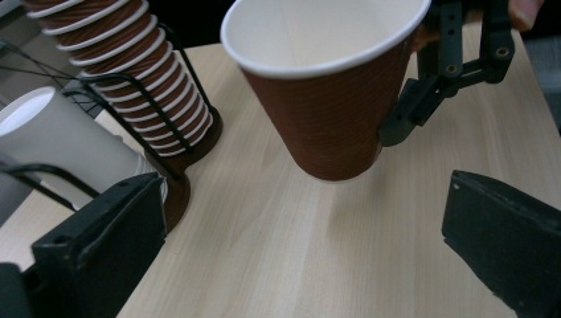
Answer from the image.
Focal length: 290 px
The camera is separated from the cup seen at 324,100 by 11.6 centimeters.
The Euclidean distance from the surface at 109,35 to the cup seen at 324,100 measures 21.5 centimeters.
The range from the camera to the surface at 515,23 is 14.7 centimeters.
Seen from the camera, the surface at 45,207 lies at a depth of 37.0 centimeters.
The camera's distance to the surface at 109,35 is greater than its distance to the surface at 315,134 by 9.6 centimeters.
